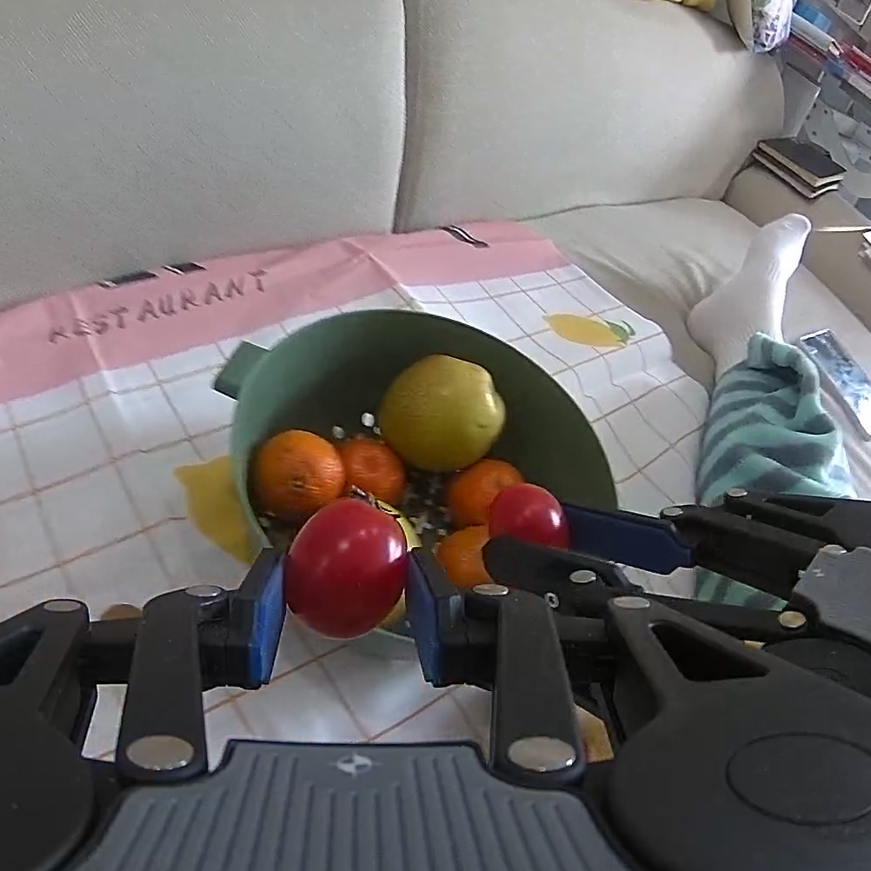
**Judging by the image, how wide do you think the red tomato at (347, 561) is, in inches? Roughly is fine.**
1 inch

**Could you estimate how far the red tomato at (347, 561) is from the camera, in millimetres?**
138 millimetres

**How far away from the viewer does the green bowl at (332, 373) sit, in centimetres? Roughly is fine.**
36 centimetres

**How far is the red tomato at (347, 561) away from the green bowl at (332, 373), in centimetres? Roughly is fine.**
23 centimetres

